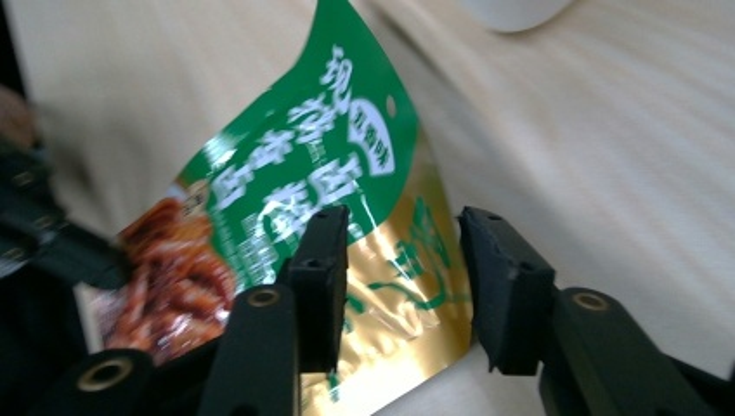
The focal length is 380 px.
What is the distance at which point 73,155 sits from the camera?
0.949ft

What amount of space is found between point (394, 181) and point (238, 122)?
9.7 cm

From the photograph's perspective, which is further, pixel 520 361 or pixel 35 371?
pixel 35 371

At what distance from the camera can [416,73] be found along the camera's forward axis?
17.4cm

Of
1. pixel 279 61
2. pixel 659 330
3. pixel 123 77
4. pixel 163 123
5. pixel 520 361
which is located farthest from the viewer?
pixel 123 77

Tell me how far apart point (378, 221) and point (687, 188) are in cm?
10.6

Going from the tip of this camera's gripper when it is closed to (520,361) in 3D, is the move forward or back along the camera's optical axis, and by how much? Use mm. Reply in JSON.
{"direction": "back", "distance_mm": 37}

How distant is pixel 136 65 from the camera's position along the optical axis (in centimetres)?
28.0

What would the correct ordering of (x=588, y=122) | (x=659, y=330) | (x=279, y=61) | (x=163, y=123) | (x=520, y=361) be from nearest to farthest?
(x=520, y=361)
(x=659, y=330)
(x=588, y=122)
(x=279, y=61)
(x=163, y=123)

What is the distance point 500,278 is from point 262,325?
0.046 meters

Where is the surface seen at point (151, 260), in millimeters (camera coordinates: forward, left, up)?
(203, 116, -29)

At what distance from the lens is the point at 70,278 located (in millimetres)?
196

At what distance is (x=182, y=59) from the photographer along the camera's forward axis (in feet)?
0.837

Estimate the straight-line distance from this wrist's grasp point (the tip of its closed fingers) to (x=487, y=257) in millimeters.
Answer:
34

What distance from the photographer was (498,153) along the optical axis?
15.1 centimetres

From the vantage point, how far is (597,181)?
13.4 cm

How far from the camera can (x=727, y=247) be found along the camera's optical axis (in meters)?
0.115

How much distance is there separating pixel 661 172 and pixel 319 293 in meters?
0.124

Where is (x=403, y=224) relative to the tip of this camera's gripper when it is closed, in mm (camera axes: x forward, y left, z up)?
(39, -6, 0)

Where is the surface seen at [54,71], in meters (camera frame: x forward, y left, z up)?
(0.334, 0.279, 0.121)

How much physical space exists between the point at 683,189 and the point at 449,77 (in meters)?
0.096

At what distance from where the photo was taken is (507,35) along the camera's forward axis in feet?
0.526

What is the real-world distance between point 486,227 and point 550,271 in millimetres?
20

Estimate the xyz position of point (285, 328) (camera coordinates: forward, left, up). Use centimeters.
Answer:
(6.1, 1.3, -1.9)

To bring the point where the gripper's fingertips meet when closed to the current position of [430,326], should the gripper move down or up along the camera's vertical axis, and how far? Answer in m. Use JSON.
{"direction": "down", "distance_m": 0.038}

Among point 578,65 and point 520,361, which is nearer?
point 520,361
